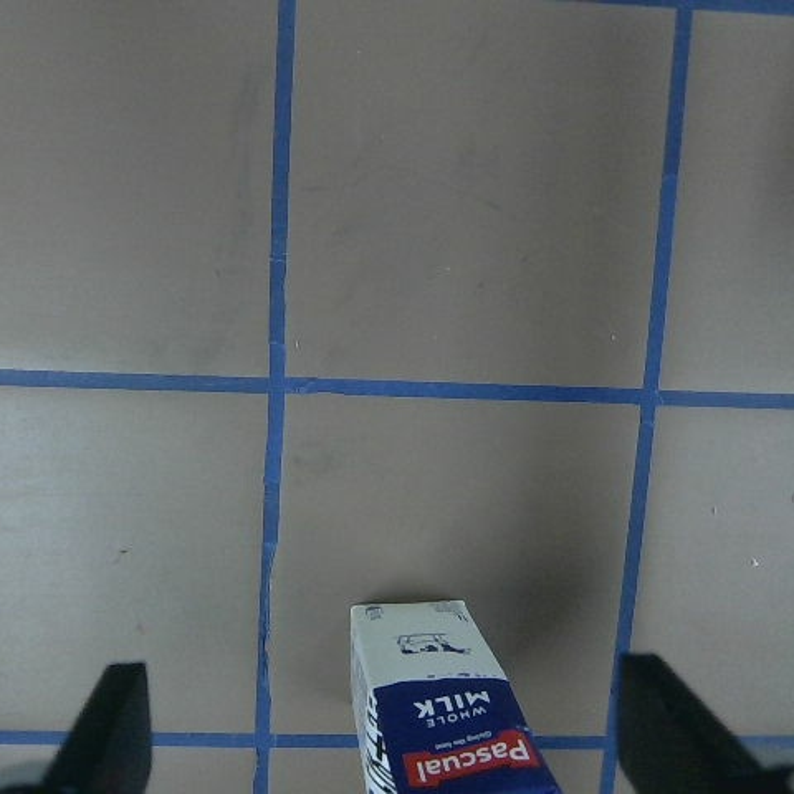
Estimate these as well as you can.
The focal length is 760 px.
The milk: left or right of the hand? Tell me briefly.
Right, I think.
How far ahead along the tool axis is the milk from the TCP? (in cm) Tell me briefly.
Approximately 20.0 centimeters.
